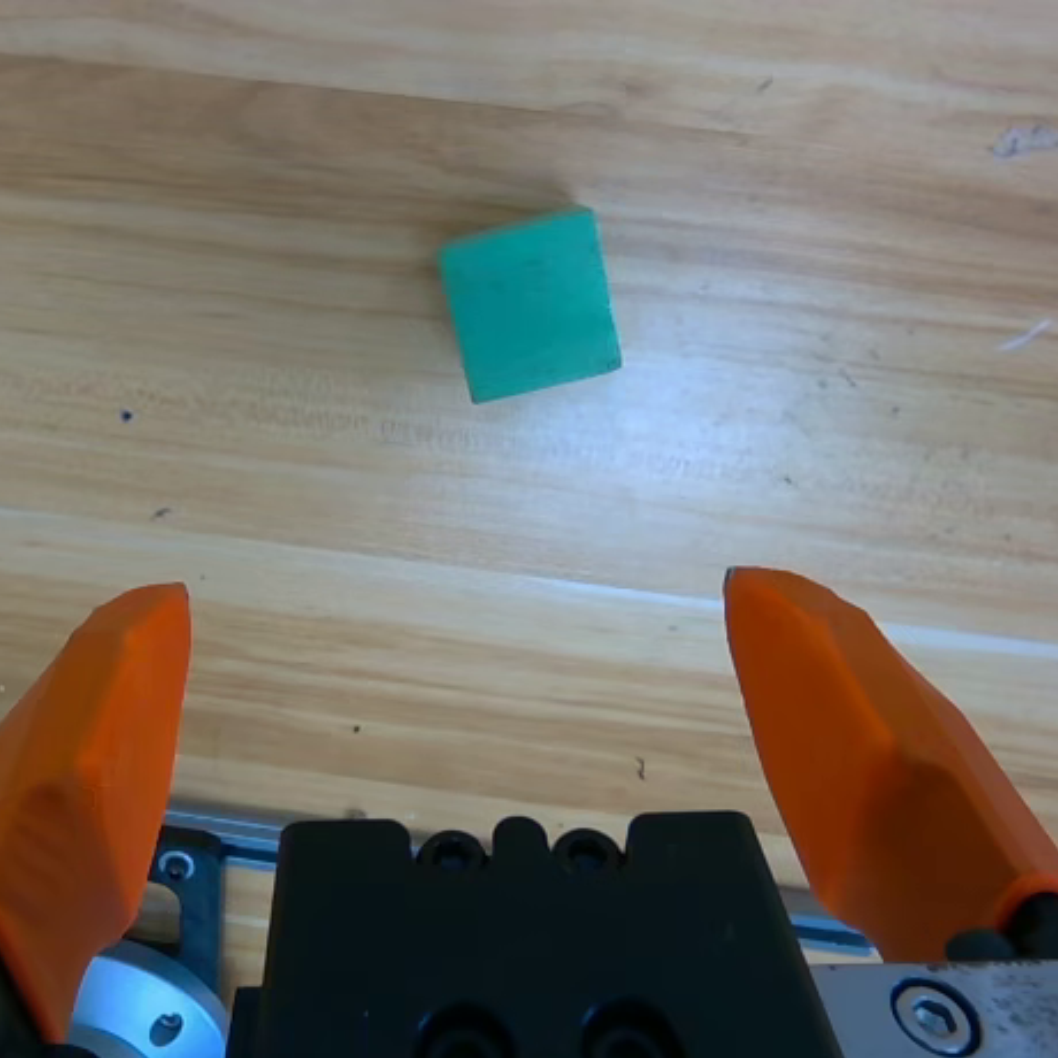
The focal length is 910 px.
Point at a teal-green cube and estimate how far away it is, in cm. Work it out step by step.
Pixel: (525, 281)
Edge pixels: (513, 225), (551, 384)
Apparent size = √((551 − 513)² + (384 − 225)²) = 163 px
Actual size ≈ 4.1 cm
Depth = focal length × actual size ÷ apparent size = 910 × 4.1 ÷ 163 = 22.9 cm
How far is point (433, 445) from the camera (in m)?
0.290
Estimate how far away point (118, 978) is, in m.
0.346
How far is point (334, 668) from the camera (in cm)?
32.5
